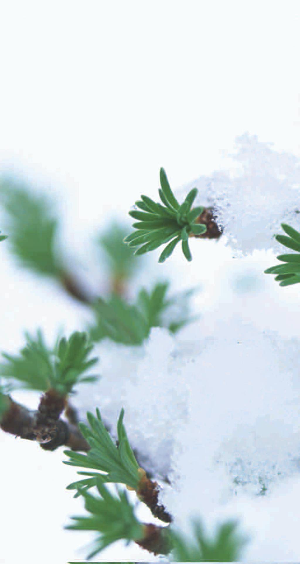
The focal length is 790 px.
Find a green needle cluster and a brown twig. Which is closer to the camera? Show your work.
Green needle cluster: pixel (139, 314), depth ≈ 24.4 cm
Brown twig: pixel (152, 498), depth ≈ 18.7 cm
Comparison: 18.7 < 24.4
Closer to the camera: brown twig
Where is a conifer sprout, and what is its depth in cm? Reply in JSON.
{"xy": [166, 222], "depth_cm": 18.1}
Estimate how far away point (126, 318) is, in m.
0.25
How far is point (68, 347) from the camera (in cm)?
20.8
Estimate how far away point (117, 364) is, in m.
0.24
